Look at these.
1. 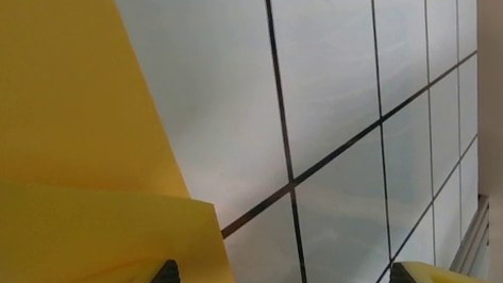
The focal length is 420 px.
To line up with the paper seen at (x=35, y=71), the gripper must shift left.
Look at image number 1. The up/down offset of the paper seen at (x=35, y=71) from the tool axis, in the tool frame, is 1.7 inches up.
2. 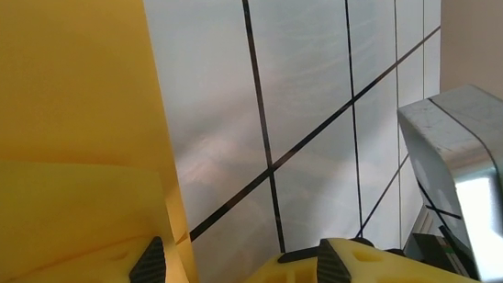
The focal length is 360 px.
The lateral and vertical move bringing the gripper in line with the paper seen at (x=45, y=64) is 1.7 inches to the left and 1.9 inches up.
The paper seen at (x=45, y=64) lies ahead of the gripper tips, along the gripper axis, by 0.3 inches.
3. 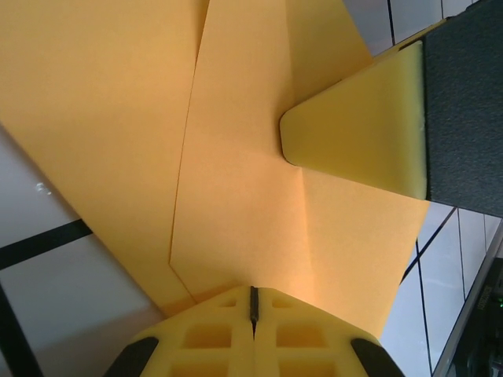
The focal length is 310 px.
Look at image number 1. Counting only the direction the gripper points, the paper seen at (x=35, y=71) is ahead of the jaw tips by 0.7 inches.
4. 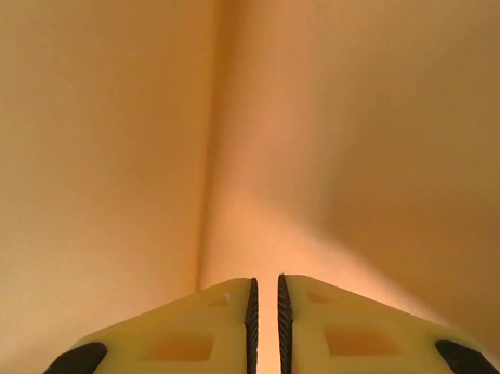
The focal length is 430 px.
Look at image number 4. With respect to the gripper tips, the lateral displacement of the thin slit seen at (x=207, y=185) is 0.7 inches to the left.
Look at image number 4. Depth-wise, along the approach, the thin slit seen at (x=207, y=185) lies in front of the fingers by 1.9 inches.
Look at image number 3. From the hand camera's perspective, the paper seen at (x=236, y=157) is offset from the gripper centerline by 1.6 inches up.
